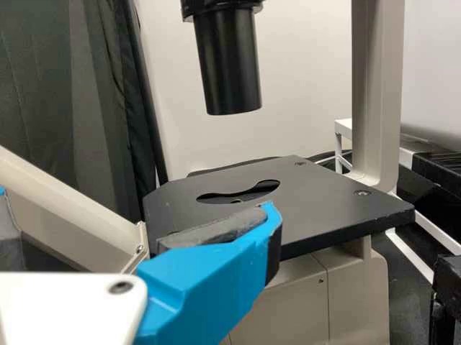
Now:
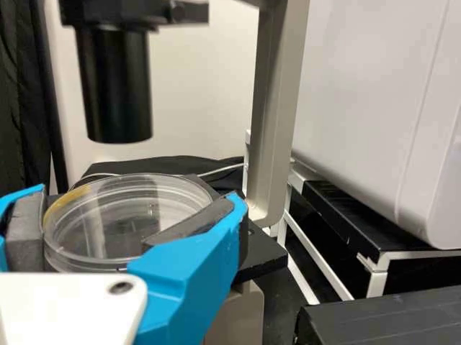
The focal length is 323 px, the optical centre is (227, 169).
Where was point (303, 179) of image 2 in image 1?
[412, 152]
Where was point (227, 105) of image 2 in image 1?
[313, 102]
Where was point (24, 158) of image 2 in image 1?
[134, 173]
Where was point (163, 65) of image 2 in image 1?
hidden
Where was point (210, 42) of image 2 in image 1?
[290, 43]
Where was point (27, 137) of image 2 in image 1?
[136, 155]
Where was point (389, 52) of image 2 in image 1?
out of view
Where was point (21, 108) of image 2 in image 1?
[129, 130]
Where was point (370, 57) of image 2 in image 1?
out of view
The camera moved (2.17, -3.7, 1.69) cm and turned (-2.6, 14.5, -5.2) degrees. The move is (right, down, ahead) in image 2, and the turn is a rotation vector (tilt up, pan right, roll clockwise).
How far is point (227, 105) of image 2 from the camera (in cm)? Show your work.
In image 1: (313, 102)
Lens distortion: small
Without the rotation = (313, 102) rotated by (2.6, -14.5, 5.2) degrees = (236, 93)
Parallax in y = 93 - 105 = -12 px
Pixels from centre = 93 - 169 = -76 px
Depth = (focal length · move down - pixels from centre · move ahead) / parallax = (323 · (-3.7) - (-76) · 1.69) / (-12) = (-1195.1 - (-128.44)) / (-12) = -1066.66 / (-12) = 88.9 cm
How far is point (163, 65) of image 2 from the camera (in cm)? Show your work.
In image 1: hidden, so can't triangulate
Depth by eye ≈ 83.3 cm
